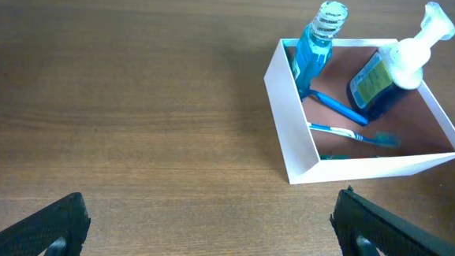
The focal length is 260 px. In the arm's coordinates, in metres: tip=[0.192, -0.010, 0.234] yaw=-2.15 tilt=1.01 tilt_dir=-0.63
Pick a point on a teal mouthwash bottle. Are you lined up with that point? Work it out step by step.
Teal mouthwash bottle: at (312, 56)
Where the gripper would land, going straight down: (193, 250)
Gap right in the picture ≈ 0.134 m
Gap up in the picture ≈ 0.206 m
Picture right, in the arm's axes = (cos(yaw), sin(yaw)) = (cos(-2.15), sin(-2.15)) = (-0.547, -0.837)
Picture up, in the arm's axes = (-sin(yaw), cos(yaw)) = (0.837, -0.547)
Move = gap right * picture right + gap up * picture up = 0.134 * (-0.547, -0.837) + 0.206 * (0.837, -0.547) = (0.099, -0.225) m
Target = tip + move = (0.192, -0.010) + (0.099, -0.225) = (0.291, -0.235) m
Distance to move = sqrt(0.099^2 + (-0.225)^2) = 0.246 m
Lined up (within 0.02 m)? 0.246 >= 0.02, so no
